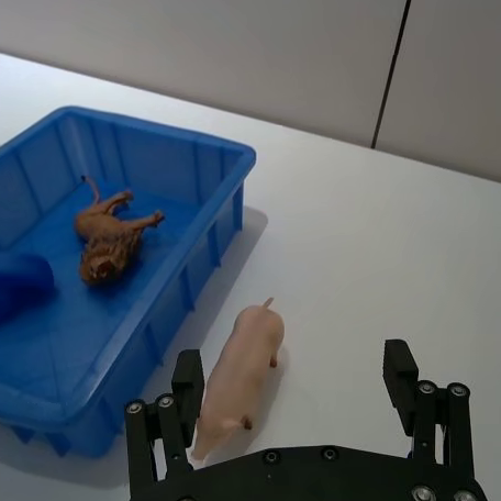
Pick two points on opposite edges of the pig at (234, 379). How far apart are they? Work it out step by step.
Actual size ≈ 3.2 cm
Opposite edges: (212, 370), (263, 391)
Apparent size = √((263 − 212)² + (391 − 370)²) = 55 px
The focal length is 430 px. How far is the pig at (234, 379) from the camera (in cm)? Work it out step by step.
Depth = focal length × actual size ÷ apparent size = 430 × 3.2 ÷ 55 = 25.0 cm
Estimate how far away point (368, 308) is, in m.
0.328
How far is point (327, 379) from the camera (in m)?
0.282
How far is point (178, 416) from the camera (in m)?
0.144
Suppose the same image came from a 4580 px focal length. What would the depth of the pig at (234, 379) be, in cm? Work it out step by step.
Depth = focal length × actual size ÷ apparent size = 4580 × 3.2 ÷ 55 = 266.5 cm
